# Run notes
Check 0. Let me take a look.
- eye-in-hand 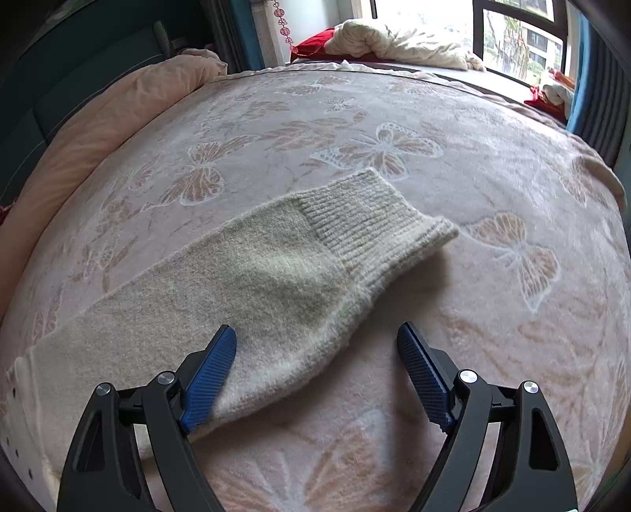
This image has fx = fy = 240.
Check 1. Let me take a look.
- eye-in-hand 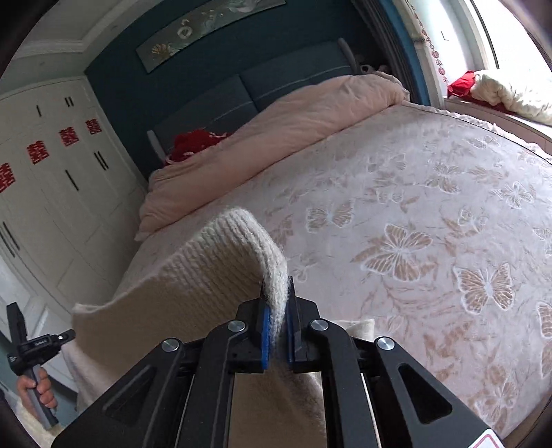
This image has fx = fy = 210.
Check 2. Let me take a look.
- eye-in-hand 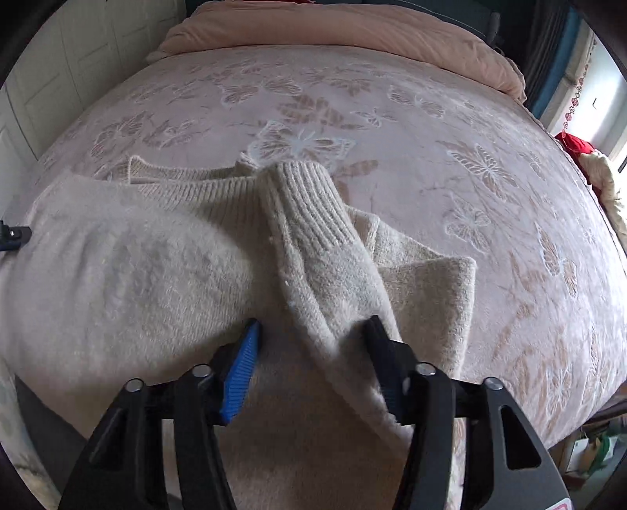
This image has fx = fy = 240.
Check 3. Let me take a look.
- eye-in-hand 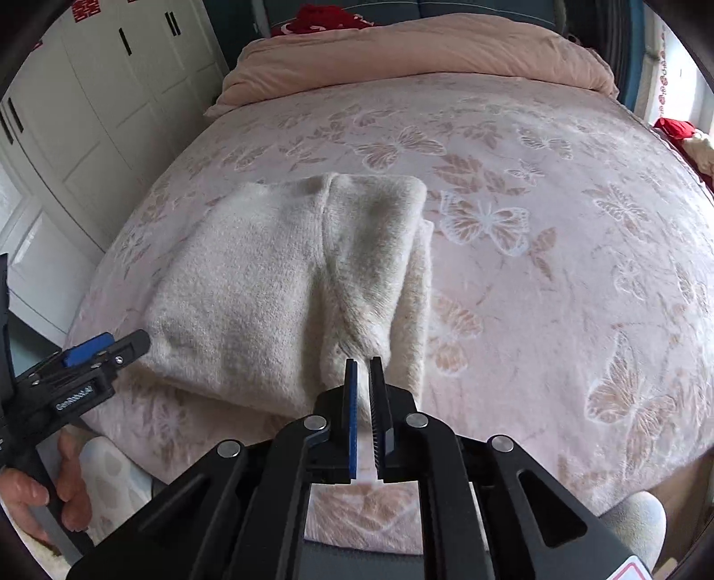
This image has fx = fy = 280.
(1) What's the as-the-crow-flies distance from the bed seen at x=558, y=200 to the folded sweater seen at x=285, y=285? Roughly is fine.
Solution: 14 in
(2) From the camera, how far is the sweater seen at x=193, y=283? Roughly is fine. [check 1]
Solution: 5 in
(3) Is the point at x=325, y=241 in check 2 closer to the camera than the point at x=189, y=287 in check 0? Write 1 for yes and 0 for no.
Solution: 1
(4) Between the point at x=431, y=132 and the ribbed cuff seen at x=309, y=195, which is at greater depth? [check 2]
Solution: the point at x=431, y=132
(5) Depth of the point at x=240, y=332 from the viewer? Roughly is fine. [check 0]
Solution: 5 in
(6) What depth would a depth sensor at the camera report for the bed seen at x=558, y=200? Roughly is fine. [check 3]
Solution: 11 in
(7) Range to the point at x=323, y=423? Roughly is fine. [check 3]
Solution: 3 in
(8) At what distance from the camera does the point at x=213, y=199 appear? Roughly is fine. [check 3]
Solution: 16 in
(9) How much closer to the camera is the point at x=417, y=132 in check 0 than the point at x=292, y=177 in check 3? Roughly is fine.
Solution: 7 in
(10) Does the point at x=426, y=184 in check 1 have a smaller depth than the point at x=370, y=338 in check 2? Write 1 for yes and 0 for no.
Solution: 0
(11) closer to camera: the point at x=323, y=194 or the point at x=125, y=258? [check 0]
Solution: the point at x=323, y=194
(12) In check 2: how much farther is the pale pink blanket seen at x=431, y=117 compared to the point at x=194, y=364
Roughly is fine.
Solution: 9 in
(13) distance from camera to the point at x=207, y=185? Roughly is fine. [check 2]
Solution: 7 in
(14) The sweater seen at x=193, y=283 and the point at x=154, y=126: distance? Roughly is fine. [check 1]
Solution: 82 in
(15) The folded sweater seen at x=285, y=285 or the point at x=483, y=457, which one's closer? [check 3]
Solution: the point at x=483, y=457
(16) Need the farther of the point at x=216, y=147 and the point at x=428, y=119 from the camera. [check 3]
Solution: the point at x=216, y=147
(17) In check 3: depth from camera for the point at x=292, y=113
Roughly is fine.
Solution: 23 in
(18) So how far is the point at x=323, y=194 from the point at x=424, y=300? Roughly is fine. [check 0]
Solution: 4 in
